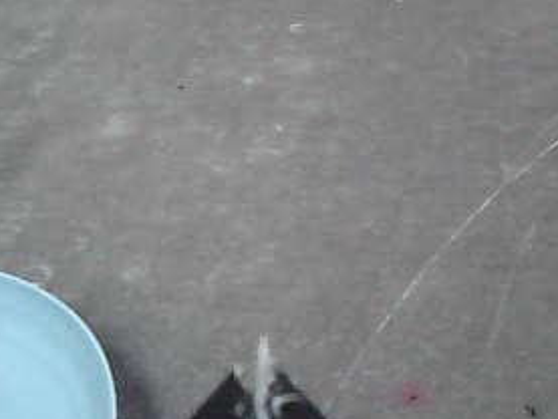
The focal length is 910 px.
I want to know how far the surface at (17, 105) is from the camera. Measure in millimeters. Number only. 511
At what distance from the camera does the surface at (329, 142) appear (millimeters)? Number only. 455
closer to camera: the surface at (530, 125) or the surface at (399, 246)? surface at (399, 246)
Okay, the surface at (95, 21) versus the surface at (536, 268): which one's closer to the camera? surface at (536, 268)
Could you estimate how far the surface at (226, 95) is from the camera (millimeters)? Number only. 508
Kindly provide the distance between the surface at (329, 142) and the surface at (226, 95). Measure in millimeters. Number only. 82
